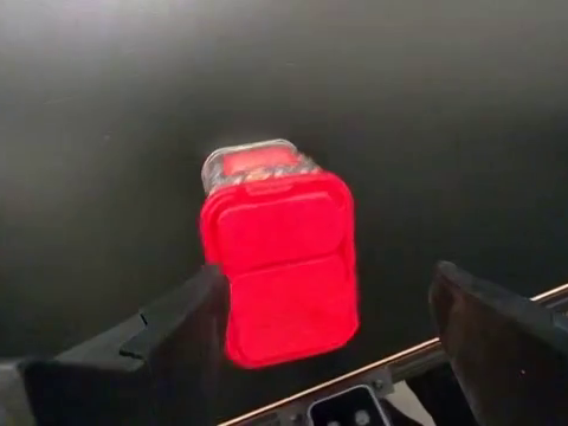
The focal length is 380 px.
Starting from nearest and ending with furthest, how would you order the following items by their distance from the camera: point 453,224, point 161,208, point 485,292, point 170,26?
1. point 485,292
2. point 170,26
3. point 161,208
4. point 453,224

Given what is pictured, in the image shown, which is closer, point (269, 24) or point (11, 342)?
point (269, 24)

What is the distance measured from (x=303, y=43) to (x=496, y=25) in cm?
10.2

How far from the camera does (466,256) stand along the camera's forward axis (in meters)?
0.242

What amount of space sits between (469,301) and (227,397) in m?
0.207

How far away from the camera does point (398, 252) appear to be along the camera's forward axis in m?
0.232

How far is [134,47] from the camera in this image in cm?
16.8

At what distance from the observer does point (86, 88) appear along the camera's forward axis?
6.69 inches

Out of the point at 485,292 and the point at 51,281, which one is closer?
the point at 485,292

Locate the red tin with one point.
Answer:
(278, 266)

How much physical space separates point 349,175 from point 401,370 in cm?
13.7

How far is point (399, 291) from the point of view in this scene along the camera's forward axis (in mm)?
243

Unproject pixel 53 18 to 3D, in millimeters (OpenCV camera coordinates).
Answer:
(-94, -80, 158)

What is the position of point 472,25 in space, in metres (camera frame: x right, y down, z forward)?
(0.095, -0.095, 0.190)

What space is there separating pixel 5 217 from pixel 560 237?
12.83 inches

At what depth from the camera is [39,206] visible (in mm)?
184

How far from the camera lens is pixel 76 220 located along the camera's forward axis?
189 millimetres

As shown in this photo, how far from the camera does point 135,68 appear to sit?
17.0 cm
